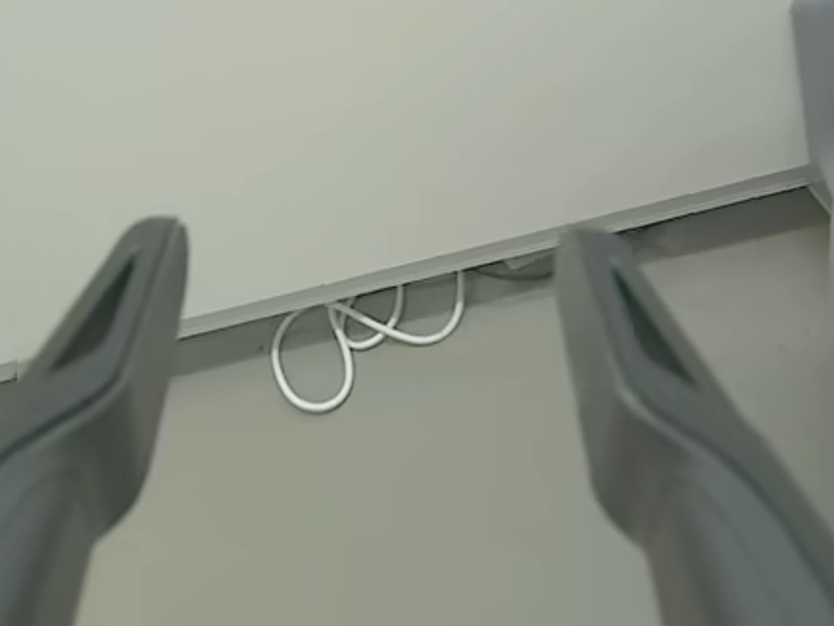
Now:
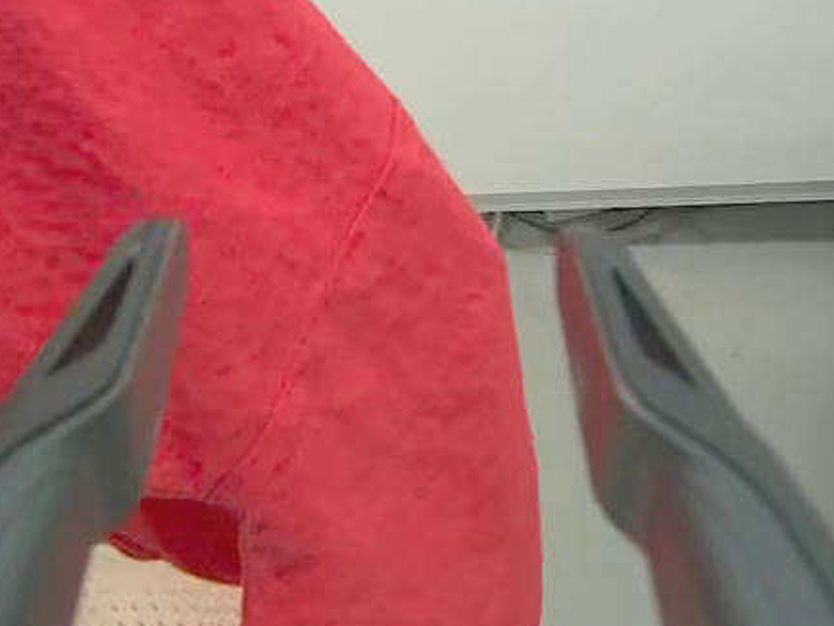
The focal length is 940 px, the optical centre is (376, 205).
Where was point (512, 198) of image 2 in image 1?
[475, 252]
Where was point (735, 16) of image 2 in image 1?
[632, 37]
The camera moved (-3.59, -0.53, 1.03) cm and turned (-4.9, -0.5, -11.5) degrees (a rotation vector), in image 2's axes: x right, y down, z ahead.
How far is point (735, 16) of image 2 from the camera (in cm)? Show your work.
Same point in image 1: (632, 37)
Lens distortion: small
Without the rotation = (632, 37) rotated by (4.9, 0.5, 11.5) degrees = (682, 9)
Shift in x = 682 - 735 = -53 px
Pixels from centre = 682 - 376 = 306 px
Depth = (focal length * move right - pixels from centre * move ahead) / shift = (940 * (-3.59) - 306 * 1.03) / (-53) = (-3374.6 - 315.18) / (-53) = -3689.78 / (-53) = 69.6 cm
